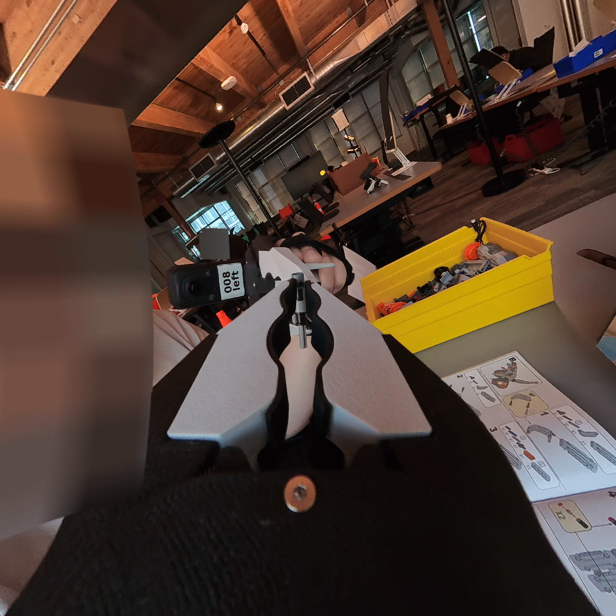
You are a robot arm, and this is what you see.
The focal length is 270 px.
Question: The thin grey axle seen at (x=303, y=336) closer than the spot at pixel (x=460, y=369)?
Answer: yes

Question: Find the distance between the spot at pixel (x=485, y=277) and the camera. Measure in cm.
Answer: Estimated at 40.7 centimetres.

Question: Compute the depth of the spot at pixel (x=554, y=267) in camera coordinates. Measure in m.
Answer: Depth: 0.478 metres.

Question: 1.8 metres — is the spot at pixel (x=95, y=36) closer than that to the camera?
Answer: no

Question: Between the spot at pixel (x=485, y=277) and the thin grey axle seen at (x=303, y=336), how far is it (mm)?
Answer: My estimate is 367 millimetres.

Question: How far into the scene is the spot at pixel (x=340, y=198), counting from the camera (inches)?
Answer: 103.3 inches from the camera.

